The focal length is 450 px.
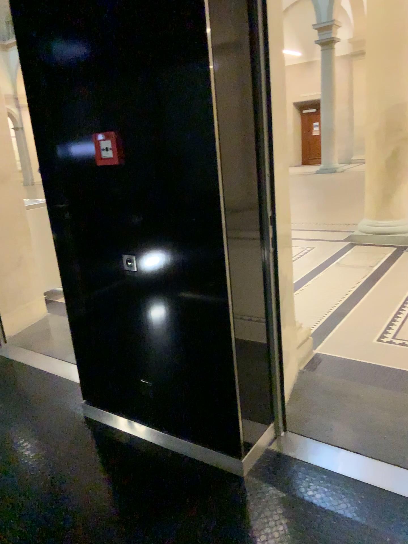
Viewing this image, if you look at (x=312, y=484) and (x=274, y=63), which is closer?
(x=312, y=484)

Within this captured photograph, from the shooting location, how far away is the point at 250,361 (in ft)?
6.36

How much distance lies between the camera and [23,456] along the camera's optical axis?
2322 millimetres

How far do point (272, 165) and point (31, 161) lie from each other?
2722 mm

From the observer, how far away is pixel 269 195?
1.95 meters

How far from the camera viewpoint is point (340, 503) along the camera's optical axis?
5.94 ft

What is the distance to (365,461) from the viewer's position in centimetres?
202

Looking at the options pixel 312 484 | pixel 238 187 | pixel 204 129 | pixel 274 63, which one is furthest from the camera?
pixel 274 63

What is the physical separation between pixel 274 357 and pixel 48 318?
2.66 m

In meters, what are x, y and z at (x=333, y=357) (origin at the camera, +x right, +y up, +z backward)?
(0.86, -0.60, -2.96)

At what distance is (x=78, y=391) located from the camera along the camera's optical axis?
284 centimetres

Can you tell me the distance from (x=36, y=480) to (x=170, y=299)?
43.3 inches

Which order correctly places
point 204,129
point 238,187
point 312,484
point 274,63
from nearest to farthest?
point 204,129 → point 238,187 → point 312,484 → point 274,63

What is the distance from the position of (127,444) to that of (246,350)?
0.88 meters

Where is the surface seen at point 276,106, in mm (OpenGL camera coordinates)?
(355, 775, -2188)

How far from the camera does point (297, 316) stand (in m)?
3.63

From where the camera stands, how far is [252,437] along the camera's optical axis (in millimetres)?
1983

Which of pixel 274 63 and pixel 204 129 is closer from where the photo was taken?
pixel 204 129

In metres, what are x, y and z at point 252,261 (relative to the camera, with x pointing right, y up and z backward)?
(0.21, 0.02, -1.90)

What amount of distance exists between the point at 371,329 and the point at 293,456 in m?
1.51

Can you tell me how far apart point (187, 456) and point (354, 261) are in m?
3.30

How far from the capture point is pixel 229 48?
167 cm
